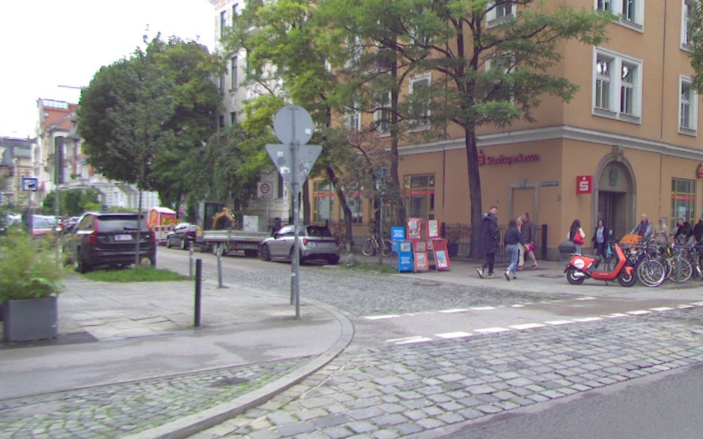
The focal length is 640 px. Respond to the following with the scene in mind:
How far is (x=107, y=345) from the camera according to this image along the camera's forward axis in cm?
742

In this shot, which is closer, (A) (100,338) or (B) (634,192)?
(A) (100,338)

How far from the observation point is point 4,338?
7.95 metres

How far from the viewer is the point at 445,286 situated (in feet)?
48.3

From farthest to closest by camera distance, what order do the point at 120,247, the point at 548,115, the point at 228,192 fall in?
the point at 228,192, the point at 548,115, the point at 120,247

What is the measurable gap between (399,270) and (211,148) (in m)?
27.8

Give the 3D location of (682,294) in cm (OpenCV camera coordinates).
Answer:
(699, 152, 1269)

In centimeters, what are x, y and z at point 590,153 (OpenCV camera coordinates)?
(927, -248, 2377)

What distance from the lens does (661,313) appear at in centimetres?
990

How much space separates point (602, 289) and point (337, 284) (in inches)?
238

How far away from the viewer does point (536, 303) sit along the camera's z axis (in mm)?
11364

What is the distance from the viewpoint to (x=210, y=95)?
46945mm

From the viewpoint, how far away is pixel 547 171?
77.4 ft

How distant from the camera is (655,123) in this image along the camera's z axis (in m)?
26.1

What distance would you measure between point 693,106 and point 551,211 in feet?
36.2

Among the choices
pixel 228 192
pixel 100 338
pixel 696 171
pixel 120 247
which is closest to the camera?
pixel 100 338

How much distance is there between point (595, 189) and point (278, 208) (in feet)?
80.3

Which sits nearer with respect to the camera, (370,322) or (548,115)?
(370,322)

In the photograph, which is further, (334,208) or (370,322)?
(334,208)

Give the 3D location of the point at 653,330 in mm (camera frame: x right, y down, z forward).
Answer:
(4231, 1497, 8486)

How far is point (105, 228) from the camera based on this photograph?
60.5 feet

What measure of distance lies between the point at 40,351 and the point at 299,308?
4079 mm

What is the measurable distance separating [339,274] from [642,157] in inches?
605
